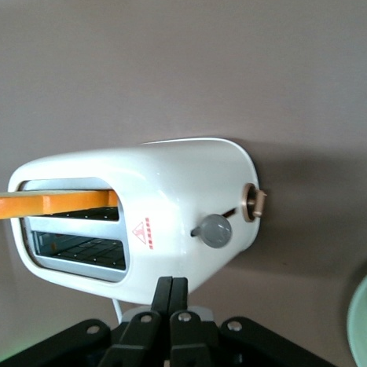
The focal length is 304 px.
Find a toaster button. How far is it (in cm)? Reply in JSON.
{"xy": [216, 231], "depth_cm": 20.9}
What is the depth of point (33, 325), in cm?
63.7
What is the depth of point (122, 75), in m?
0.412
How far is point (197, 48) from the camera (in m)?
0.353
